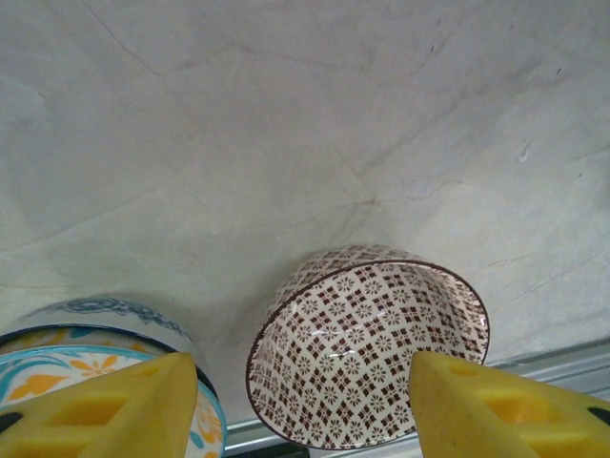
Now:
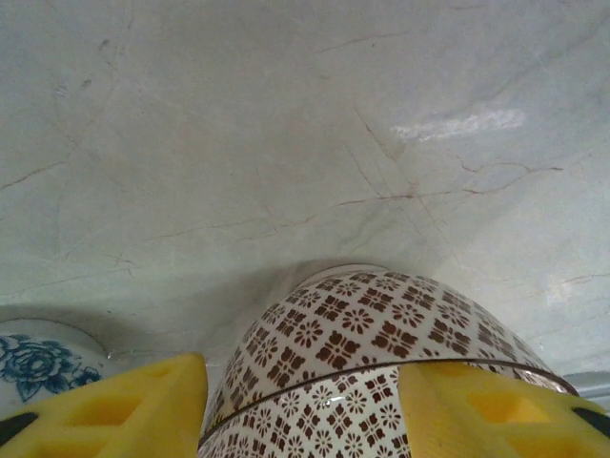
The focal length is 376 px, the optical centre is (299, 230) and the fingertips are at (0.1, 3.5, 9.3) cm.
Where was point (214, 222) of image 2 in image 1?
[251, 223]
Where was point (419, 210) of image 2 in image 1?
[380, 212]
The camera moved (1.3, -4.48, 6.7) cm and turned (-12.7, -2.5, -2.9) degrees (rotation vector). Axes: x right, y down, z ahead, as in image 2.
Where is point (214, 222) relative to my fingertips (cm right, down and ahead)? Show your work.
In image 1: (251, 223)
Lens distortion: small
Corrected for the turn = (251, 223) rotated by (12.7, 2.5, 2.9) degrees = (269, 136)
Shift in y = 136 - 222 = -86 px
Pixels from centre = 136 - 230 = -94 px
Depth = (focal length × move down - pixels from centre × move ahead) / shift = (376 × (-4.48) - (-94) × 6.7) / (-86) = (-1684.48 - (-629.8)) / (-86) = -1054.68 / (-86) = 12.3 cm
Right of the camera = (x - centre x) × depth / focal length = (214 - 299) × 12.3 / 376 = -2.8 cm
Down from the camera = (y - centre y) × depth / focal length = (222 - 230) × 12.3 / 376 = -0.3 cm
Offset = (right, down, depth) - fingertips = (-2.8, -0.3, 12.3) - (0.1, 3.5, 9.3) = (-2.9, -3.8, 3.0) cm
Between the fingers? no
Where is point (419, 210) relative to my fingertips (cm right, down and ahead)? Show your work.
In image 1: (380, 212)
Lens distortion: small
Corrected for the turn = (380, 212) rotated by (12.7, 2.5, 2.9) degrees = (404, 130)
Shift in y = 130 - 210 = -80 px
Pixels from centre = 130 - 230 = -100 px
Depth = (focal length × move down - pixels from centre × move ahead) / shift = (376 × (-4.48) - (-100) × 6.7) / (-80) = (-1684.48 - (-670)) / (-80) = -1014.48 / (-80) = 12.7 cm
Right of the camera = (x - centre x) × depth / focal length = (419 - 299) × 12.7 / 376 = 4.1 cm
Down from the camera = (y - centre y) × depth / focal length = (210 - 230) × 12.7 / 376 = -0.7 cm
Offset = (right, down, depth) - fingertips = (4.1, -0.7, 12.7) - (0.1, 3.5, 9.3) = (4.0, -4.2, 3.4) cm
Between the fingers? no
